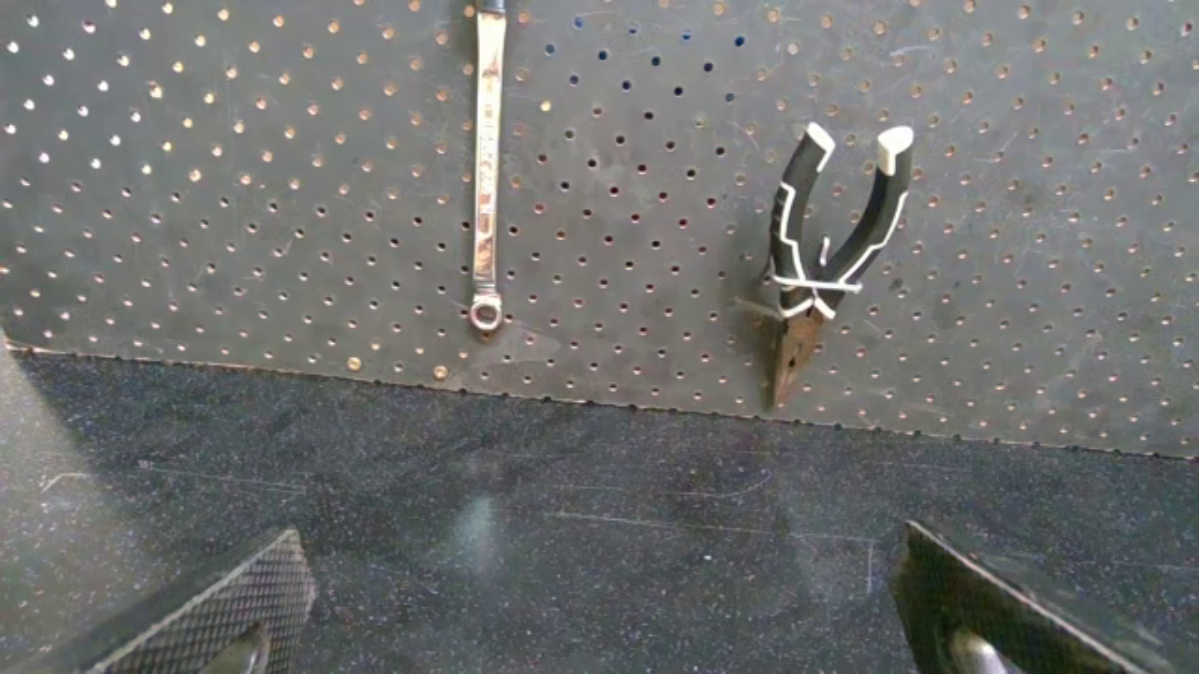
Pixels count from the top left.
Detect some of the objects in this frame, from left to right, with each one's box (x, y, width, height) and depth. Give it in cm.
black perforated pegboard: [0, 0, 1199, 455]; 32.5 cm
silver metal wrench: [468, 0, 38, 331]; 35.2 cm
black and white pliers: [770, 122, 144, 284]; 31.1 cm

